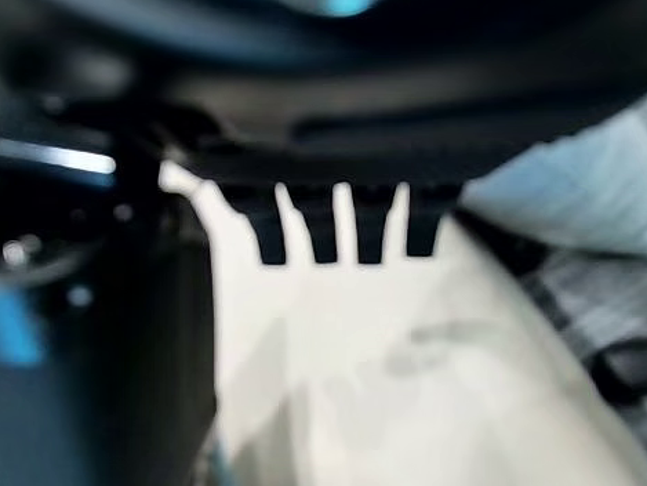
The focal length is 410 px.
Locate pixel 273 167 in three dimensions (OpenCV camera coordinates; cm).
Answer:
(-0.9, -1.4, 7.9)

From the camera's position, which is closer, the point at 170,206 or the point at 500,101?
the point at 500,101

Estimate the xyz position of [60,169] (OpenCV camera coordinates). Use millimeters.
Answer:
(-39, -11, 68)

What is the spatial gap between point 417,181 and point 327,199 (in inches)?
1.38

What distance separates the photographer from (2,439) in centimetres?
6.6

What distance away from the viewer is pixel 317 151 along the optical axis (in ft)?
0.21

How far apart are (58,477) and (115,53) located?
63 mm

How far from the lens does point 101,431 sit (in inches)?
2.60

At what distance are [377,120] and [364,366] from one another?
8.79 inches

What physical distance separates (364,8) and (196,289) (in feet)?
0.18

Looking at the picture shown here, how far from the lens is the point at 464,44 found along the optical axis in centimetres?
4.6

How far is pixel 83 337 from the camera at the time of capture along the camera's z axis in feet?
0.20

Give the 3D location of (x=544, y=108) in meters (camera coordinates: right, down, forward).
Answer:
(0.028, -0.017, 0.052)

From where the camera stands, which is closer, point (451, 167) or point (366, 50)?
point (366, 50)

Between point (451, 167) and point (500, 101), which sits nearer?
point (500, 101)

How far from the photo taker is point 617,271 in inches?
21.93

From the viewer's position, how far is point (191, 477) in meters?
0.09

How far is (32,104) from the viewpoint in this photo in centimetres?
6.0

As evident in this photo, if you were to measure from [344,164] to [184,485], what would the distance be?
0.07m

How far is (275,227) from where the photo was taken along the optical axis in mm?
119
